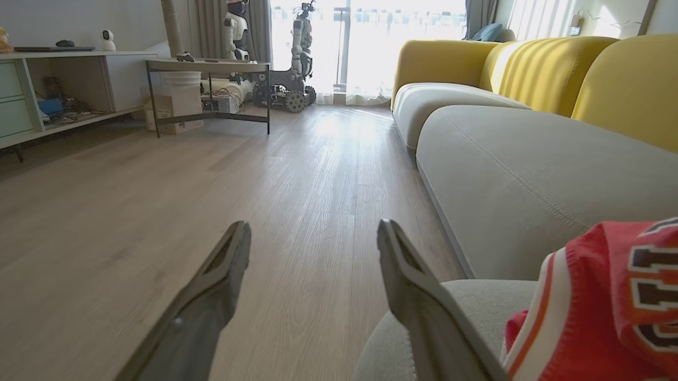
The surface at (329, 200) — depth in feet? 4.1 feet
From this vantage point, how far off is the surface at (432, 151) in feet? 4.0 feet
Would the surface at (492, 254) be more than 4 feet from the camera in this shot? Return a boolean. false
